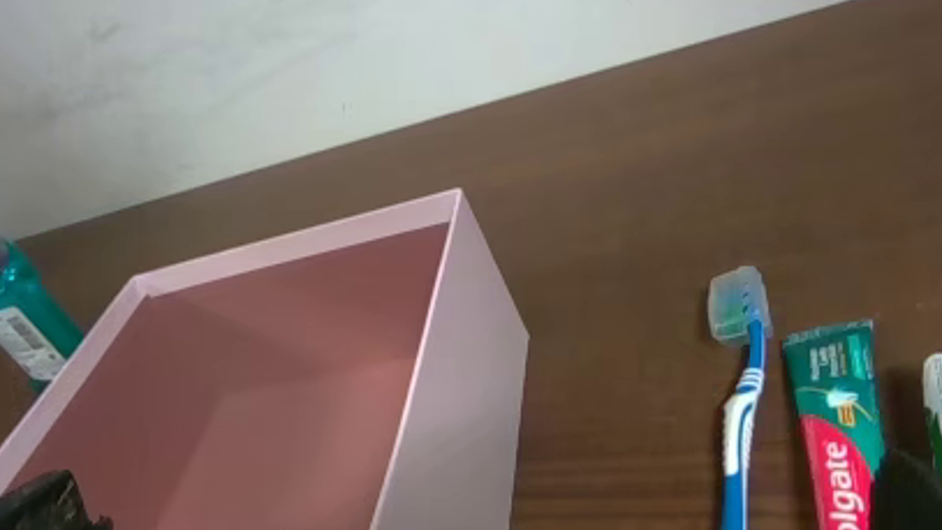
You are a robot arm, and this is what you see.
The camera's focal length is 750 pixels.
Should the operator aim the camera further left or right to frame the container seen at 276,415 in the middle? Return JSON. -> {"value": "left"}
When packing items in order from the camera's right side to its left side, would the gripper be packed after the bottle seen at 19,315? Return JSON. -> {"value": "no"}
